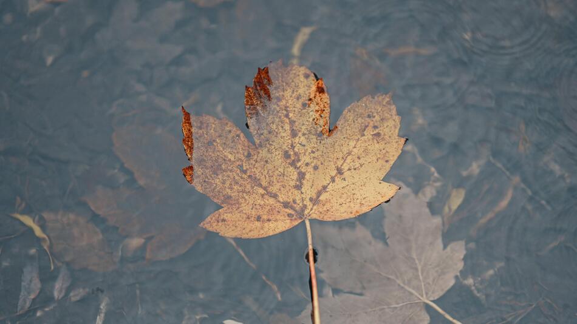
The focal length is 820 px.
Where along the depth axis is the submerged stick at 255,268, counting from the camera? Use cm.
52.2 cm
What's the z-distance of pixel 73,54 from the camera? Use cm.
53.8 cm
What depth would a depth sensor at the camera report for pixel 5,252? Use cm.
53.0 cm
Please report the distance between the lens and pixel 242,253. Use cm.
52.3 cm
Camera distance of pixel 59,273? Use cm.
52.7 cm
